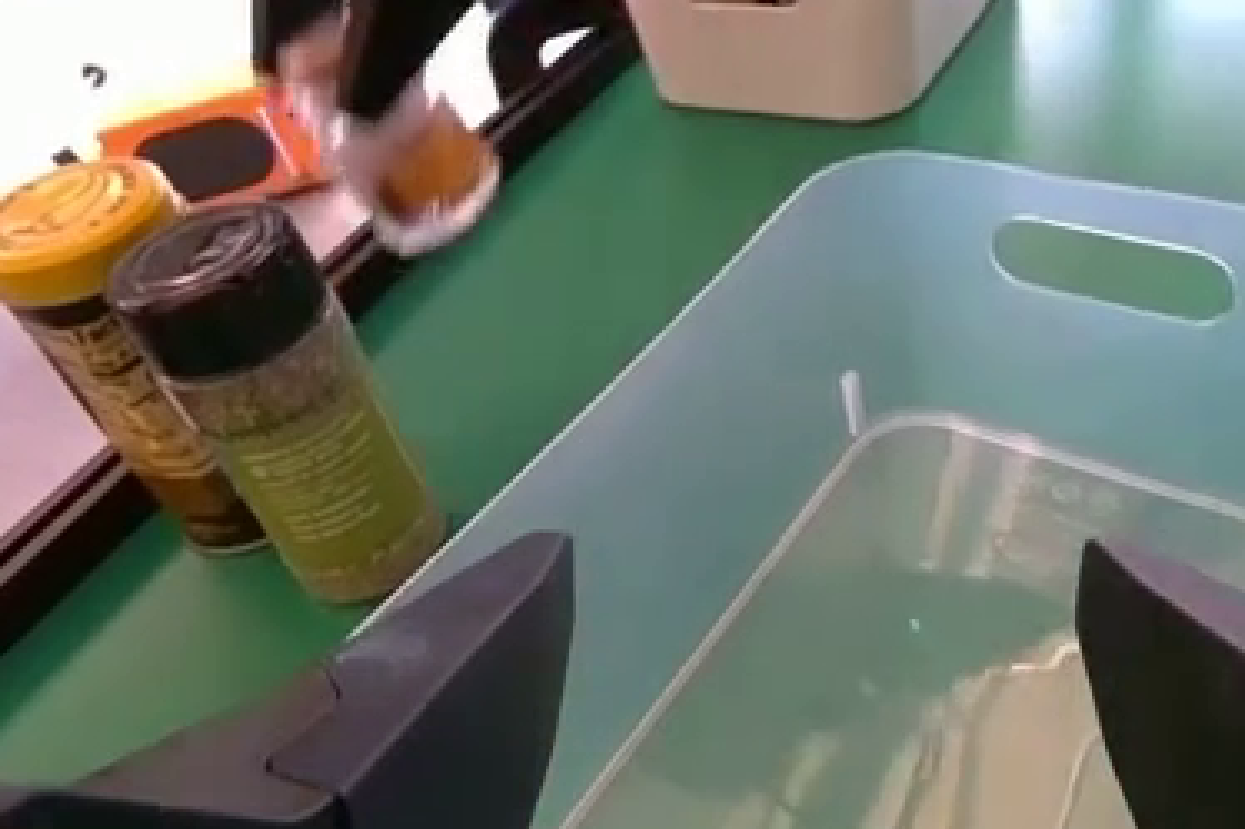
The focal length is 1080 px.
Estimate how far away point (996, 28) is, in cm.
49.1
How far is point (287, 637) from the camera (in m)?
0.293
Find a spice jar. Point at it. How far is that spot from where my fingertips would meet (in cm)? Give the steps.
Where the fingertips would meet: at (828, 593), depth ~ 11.0 cm
Spice jar: at (228, 307), depth ~ 23.4 cm
Ahead = object depth - fingertip depth = 23.4 - 11.0 = 12.4 cm
Right of the fingertips ~ -11.9 cm
Down from the fingertips ~ -4.0 cm
Straight-line distance = sqrt(ahead**2 + right**2 + down**2) = sqrt(12.4**2 + (-11.9)**2 + (-4.0)**2) = 17.6 cm
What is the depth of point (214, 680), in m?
0.286
